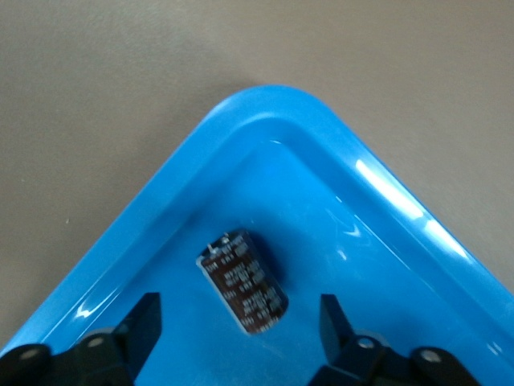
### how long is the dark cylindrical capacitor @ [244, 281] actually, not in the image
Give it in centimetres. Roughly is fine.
The true length of the dark cylindrical capacitor @ [244, 281], not its pixel size, is 5 cm.

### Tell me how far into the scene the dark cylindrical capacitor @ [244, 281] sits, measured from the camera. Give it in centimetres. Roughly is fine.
The distance between the lens and the dark cylindrical capacitor @ [244, 281] is 15 cm.

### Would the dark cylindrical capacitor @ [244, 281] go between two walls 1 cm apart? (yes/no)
No

